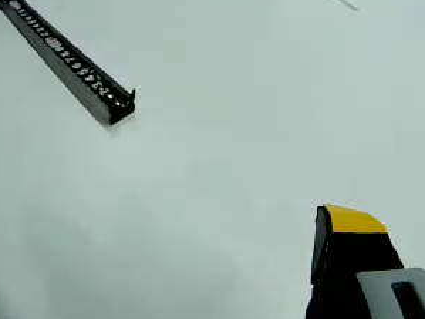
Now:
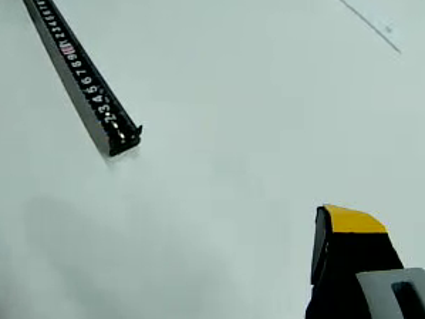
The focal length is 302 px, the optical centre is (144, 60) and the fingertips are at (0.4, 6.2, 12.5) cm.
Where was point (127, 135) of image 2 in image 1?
[123, 101]
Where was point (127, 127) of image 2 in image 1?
[121, 95]
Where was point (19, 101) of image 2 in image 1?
[15, 94]
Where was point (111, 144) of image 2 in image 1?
[111, 111]
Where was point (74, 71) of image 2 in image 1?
[64, 60]
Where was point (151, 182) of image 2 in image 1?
[149, 155]
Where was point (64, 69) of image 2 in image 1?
[54, 59]
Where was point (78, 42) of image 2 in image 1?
[63, 36]
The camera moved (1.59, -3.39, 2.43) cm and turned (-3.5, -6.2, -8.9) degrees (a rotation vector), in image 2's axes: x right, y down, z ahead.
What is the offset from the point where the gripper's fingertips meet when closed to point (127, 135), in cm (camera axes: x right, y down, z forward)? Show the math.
Same point in image 1: (123, 101)
Lens distortion: small
Corrected for the turn = (123, 101) rotated by (3.5, 6.2, 8.9) degrees = (151, 81)
Disparity in y = 81 − 135 = -54 px
Pixels from centre = 81 − 60 = 21 px
Depth = (focal length × move down − pixels from centre × move ahead) ÷ disparity = (302 × (-3.39) − 21 × 2.43) ÷ (-54) = (-1023.78 − 51.03) ÷ (-54) = -1074.81 ÷ (-54) = 19.9 cm
Right of the camera = (x − centre x) × depth ÷ focal length = (127 − 144) × 19.9 ÷ 302 = -1.1 cm
Down from the camera = (y − centre y) × depth ÷ focal length = (135 − 60) × 19.9 ÷ 302 = 4.9 cm
From the fingertips = (right, down, depth) − fingertips = (-1.1, 4.9, 19.9) − (0.4, 6.2, 12.5) = (-1.5, -1.3, 7.4) cm
Between the fingers? no
